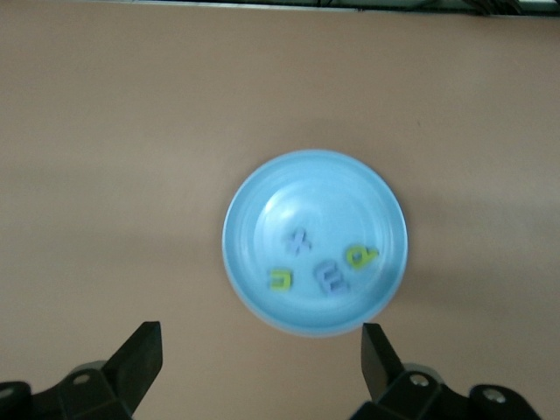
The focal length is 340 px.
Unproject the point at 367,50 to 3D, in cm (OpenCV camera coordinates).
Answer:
(9.5, -18.2, 37.6)

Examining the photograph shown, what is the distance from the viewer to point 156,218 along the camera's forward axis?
1.370 feet

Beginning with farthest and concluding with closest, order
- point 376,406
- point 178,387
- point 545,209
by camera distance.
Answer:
point 178,387
point 545,209
point 376,406

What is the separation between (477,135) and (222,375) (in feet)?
1.33

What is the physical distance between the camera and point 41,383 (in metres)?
0.45

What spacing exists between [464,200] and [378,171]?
98 mm

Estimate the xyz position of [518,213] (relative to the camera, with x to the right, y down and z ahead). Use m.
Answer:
(0.255, 0.000, 0.363)

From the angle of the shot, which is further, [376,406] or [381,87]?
[381,87]

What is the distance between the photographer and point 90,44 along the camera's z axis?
16.45 inches

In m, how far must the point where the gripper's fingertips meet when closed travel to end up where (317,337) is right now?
0.25

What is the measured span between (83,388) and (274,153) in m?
0.32

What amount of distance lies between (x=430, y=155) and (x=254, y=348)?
30.3 centimetres

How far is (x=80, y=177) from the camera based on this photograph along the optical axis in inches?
16.85

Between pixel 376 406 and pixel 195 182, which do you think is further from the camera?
pixel 195 182

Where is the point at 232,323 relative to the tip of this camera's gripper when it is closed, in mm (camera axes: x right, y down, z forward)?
(-51, 71, 247)

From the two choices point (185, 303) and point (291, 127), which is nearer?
point (291, 127)

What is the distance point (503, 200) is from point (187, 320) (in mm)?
390

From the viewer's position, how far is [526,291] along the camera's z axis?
366 mm

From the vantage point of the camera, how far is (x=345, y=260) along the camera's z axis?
38.5 centimetres

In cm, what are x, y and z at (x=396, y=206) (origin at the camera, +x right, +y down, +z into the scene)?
(11.8, -0.7, 35.2)

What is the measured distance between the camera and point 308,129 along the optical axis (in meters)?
0.39

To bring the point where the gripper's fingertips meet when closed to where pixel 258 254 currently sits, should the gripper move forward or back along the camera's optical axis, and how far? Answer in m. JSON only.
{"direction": "forward", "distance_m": 0.231}

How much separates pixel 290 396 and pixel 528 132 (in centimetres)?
40.1

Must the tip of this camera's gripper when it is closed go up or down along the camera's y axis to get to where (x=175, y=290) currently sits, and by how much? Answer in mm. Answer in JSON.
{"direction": "down", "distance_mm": 33}

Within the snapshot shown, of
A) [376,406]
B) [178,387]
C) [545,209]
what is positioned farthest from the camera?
[178,387]

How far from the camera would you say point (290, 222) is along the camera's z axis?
0.39 meters

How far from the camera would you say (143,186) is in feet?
1.37
